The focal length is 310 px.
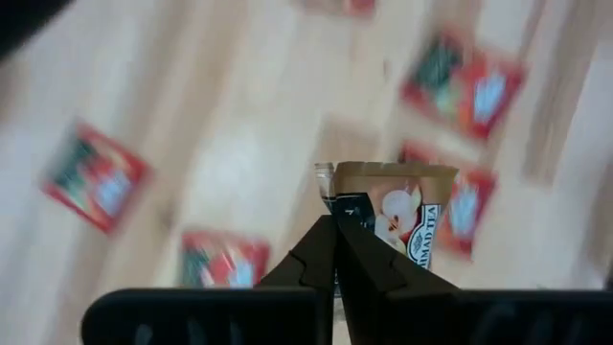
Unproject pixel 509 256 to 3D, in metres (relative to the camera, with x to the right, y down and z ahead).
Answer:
(0.149, 0.060, 0.228)

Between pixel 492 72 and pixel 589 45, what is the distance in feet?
0.240

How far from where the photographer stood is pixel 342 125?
0.244 m

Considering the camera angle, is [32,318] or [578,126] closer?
[578,126]

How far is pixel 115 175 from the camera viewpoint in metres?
0.257

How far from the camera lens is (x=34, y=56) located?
0.892ft

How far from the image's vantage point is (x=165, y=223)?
253 millimetres

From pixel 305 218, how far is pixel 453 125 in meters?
0.134

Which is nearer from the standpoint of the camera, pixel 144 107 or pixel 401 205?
pixel 401 205

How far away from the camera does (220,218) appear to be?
0.817 ft

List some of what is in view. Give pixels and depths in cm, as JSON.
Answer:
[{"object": "beige tea sachet", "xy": [402, 211], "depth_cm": 12.4}]

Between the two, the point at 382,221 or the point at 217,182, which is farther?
the point at 217,182

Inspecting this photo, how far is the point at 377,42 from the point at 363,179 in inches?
6.69

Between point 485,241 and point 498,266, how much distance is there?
0.067 feet

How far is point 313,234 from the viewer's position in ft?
0.288

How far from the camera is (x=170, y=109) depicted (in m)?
0.258

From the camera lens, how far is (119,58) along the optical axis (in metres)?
0.265

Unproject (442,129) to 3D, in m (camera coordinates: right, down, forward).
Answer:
(0.103, -0.035, 0.237)
